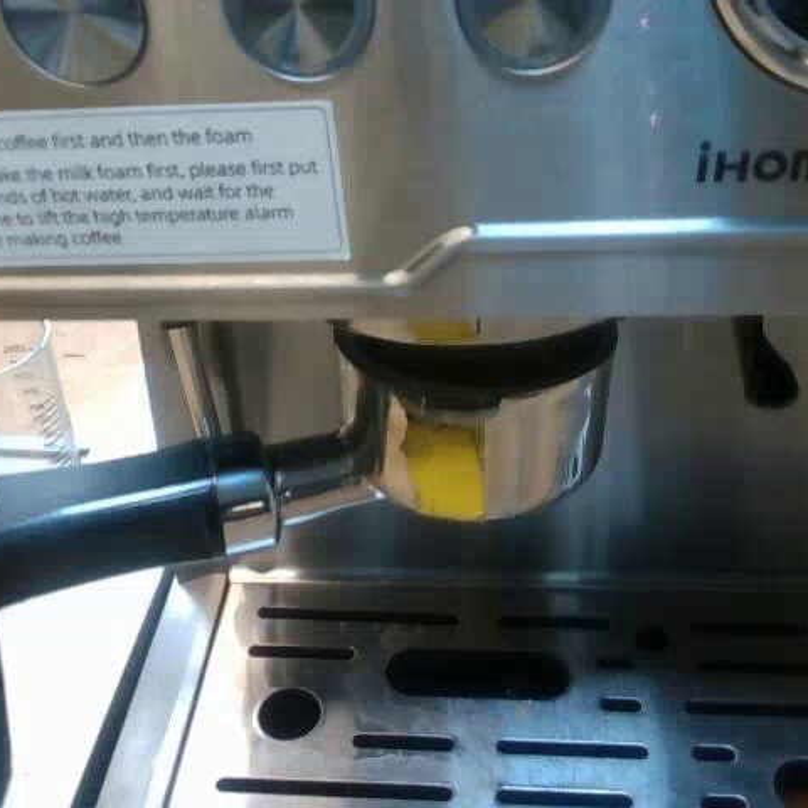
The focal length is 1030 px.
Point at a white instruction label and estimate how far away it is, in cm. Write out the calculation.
Pixel: (111, 182)
Endpoints: (101, 108), (105, 268)
Span in the image = sqrt((105 - 101)^2 + (268 - 108)^2) = 160 px
Physical span: about 2.5 cm
Depth = focal length * physical span / span in the image = 1030 * 2.5 / 160 = 16.1 cm
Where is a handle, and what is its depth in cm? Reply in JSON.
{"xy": [95, 514], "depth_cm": 20.5}
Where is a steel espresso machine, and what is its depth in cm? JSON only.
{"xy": [650, 253], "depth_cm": 15.2}
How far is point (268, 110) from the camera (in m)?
0.143
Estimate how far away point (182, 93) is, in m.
0.143
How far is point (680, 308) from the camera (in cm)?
15.8
